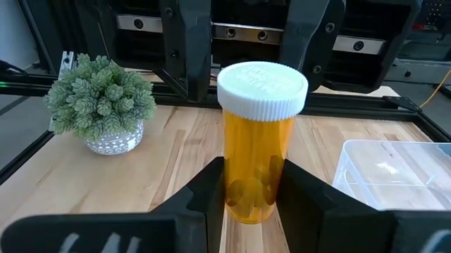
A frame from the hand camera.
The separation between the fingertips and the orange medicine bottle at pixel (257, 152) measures 34 millimetres.
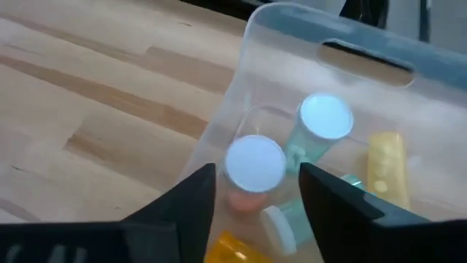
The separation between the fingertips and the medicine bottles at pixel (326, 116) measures 41 millimetres.
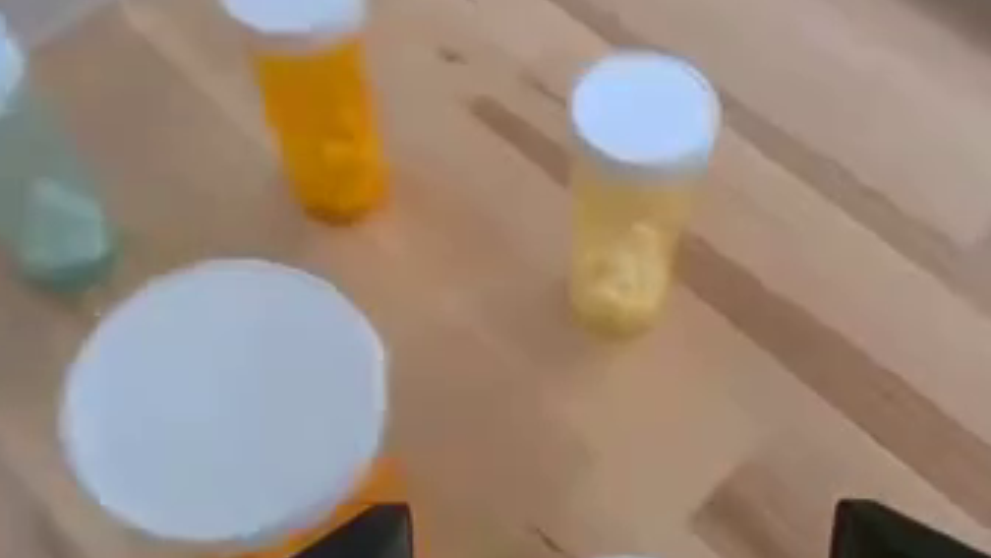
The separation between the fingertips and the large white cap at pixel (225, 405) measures 61 millimetres.
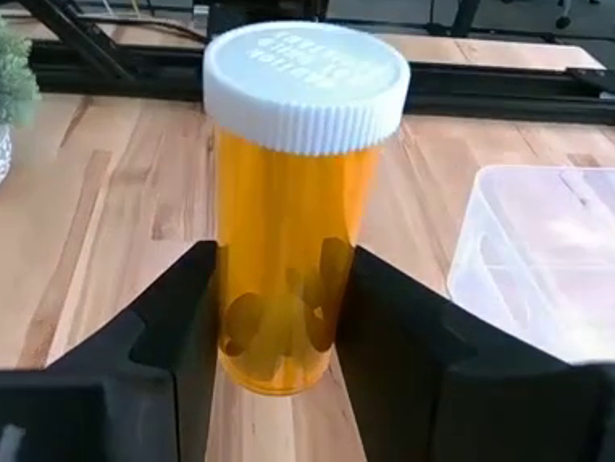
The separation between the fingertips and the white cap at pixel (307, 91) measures 50 millimetres.
